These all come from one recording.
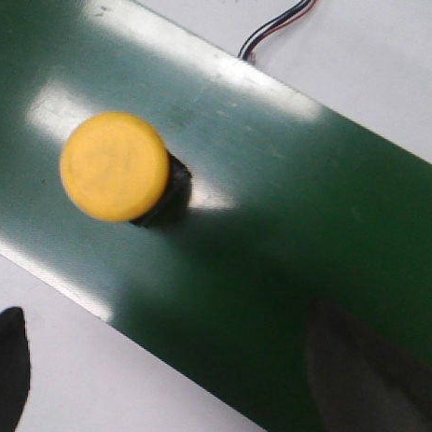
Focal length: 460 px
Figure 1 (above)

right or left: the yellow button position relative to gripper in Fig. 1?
left

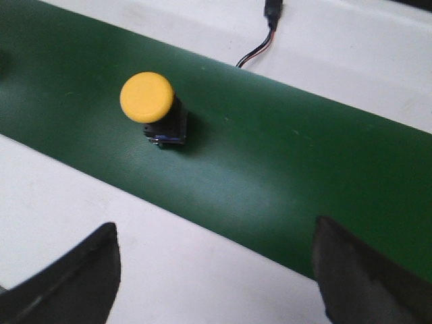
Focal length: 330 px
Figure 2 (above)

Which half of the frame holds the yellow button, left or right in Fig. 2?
left

